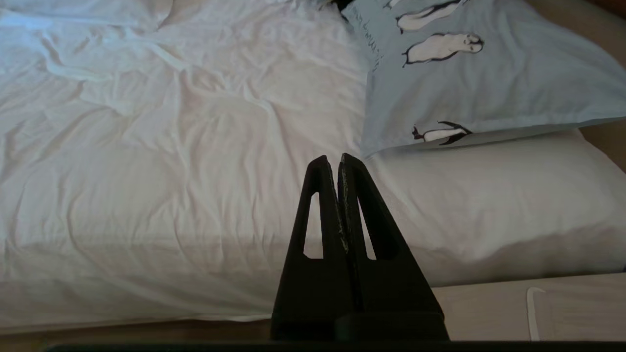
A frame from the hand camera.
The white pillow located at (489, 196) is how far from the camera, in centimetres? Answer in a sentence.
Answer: From the viewpoint of this photo, the white pillow located at (489, 196) is 46.0 cm away.
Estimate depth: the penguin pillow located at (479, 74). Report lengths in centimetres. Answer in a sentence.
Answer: Seen from the camera, the penguin pillow located at (479, 74) lies at a depth of 43.4 cm.
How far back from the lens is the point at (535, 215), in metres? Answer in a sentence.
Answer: The range from the camera to the point at (535, 215) is 0.443 m.
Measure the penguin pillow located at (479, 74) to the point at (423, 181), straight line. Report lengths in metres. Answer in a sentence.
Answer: The direct distance between the penguin pillow located at (479, 74) and the point at (423, 181) works out to 0.167 m.
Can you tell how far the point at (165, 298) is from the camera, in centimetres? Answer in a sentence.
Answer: In this image, the depth of the point at (165, 298) is roughly 51.0 cm.
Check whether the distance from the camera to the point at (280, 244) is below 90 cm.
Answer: yep
